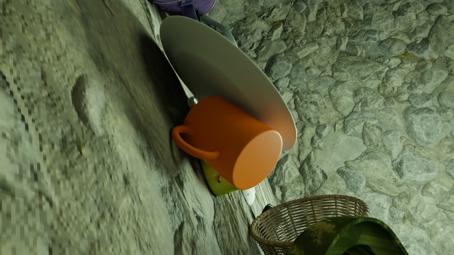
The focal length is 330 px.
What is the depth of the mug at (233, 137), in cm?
37.7
